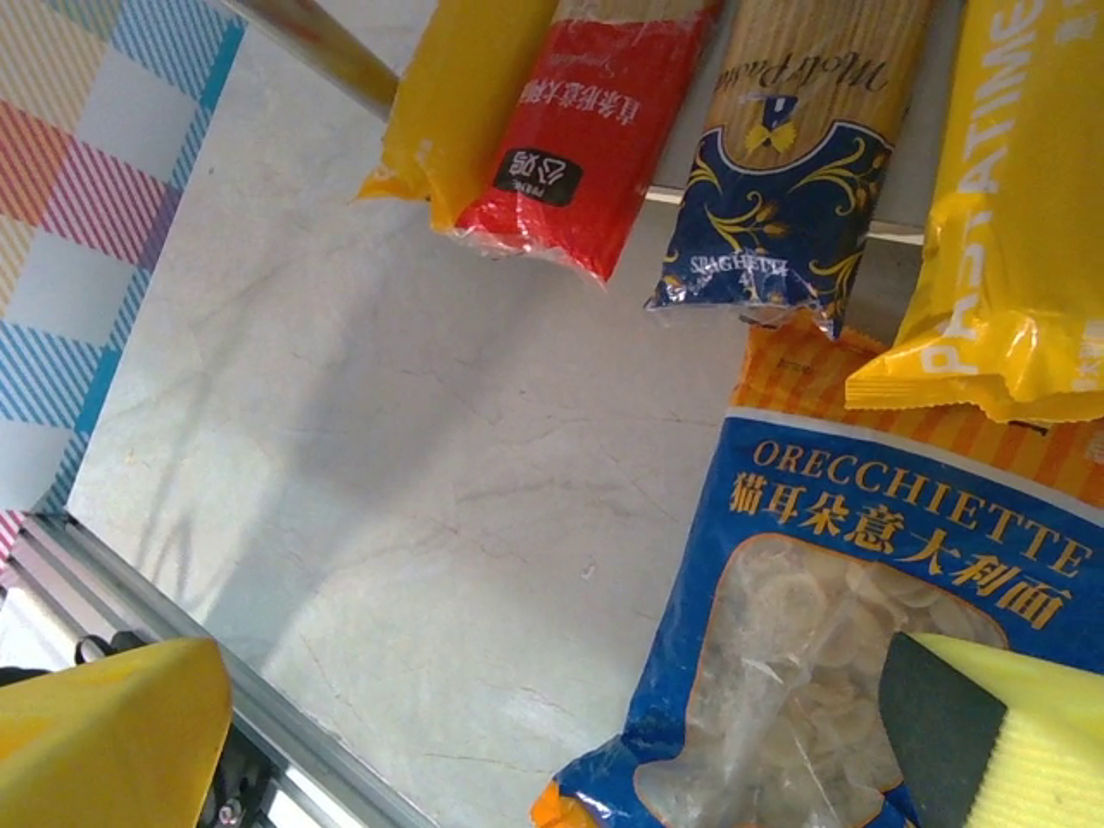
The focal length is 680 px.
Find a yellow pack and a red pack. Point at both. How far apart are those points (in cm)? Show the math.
Yellow pack: pixel (1003, 332), depth ≈ 19.0 cm
Red pack: pixel (604, 95), depth ≈ 28.6 cm
Gap across the image ≈ 15.3 cm
Depth gap = 28.6 − 19.0 = 9.6 cm
Straight-line distance = √(gap across the image² + depth gap²) = √(15.3² + 9.6²) = 18.1 cm
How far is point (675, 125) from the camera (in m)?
0.298
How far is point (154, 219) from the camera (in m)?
0.672
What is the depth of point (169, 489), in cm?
54.7
